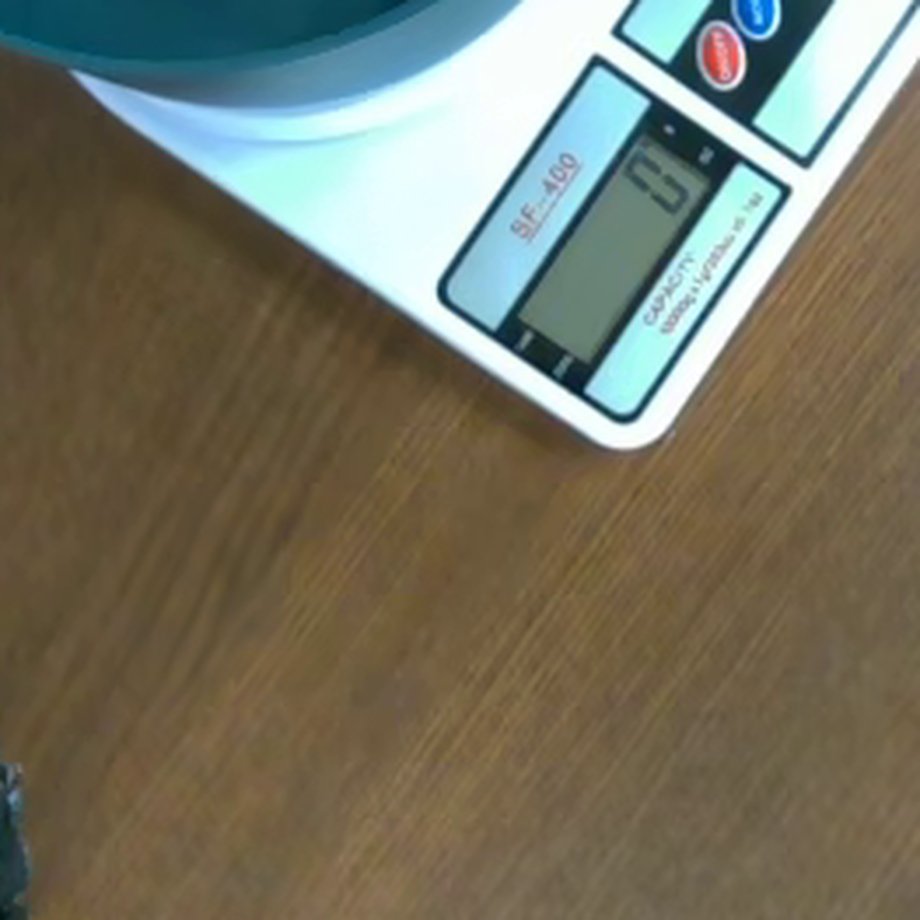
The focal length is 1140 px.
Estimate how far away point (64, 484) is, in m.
0.29
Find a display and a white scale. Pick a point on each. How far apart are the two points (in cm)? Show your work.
Display: at (652, 194), depth ≈ 26.5 cm
White scale: at (568, 194), depth ≈ 26.4 cm
Difference across the image ≈ 2.0 cm
Depth difference = 26.5 − 26.4 = 0.1 cm
Distance = √(difference across the image² + depth difference²) = √(2.0² + 0.1²) = 2.0 cm
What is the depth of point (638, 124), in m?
0.26
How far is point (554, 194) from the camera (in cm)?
26.4
